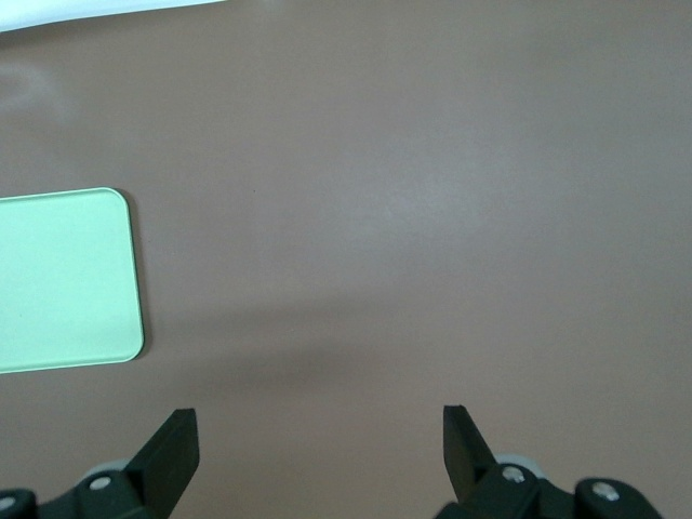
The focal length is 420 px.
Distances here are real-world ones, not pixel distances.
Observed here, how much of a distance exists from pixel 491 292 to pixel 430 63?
13.82 inches

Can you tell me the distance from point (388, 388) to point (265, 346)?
7.77 inches

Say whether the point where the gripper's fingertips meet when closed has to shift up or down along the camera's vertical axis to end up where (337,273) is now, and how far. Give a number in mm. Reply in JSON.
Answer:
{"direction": "up", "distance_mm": 42}

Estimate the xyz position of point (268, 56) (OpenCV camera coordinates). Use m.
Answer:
(-0.119, -0.305, 0.620)

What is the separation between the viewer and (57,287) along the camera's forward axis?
637 mm

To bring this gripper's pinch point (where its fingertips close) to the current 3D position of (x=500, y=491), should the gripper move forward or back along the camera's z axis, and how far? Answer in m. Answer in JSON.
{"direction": "back", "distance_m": 0.066}

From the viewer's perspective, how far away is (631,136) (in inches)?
23.99

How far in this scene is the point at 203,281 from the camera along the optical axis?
0.634 metres

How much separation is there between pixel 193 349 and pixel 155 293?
0.104 meters

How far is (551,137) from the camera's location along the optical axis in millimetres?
613

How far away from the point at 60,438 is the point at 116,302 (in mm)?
236

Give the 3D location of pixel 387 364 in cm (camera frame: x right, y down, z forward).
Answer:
(5.9, 15.7, 63.1)

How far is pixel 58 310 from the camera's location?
0.638 metres

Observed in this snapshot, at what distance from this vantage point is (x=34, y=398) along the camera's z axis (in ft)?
2.125

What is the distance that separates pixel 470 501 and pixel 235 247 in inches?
22.67

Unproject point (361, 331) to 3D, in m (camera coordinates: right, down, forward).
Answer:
(0.020, 0.106, 0.630)

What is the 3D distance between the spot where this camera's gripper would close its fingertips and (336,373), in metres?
0.483

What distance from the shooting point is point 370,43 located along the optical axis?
0.615m

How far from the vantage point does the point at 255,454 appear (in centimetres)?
64.1

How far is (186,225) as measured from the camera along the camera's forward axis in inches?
24.87

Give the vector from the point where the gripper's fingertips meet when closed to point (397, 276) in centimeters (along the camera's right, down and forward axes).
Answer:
(8.3, -3.7, 46.3)

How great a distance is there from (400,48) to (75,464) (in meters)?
0.811
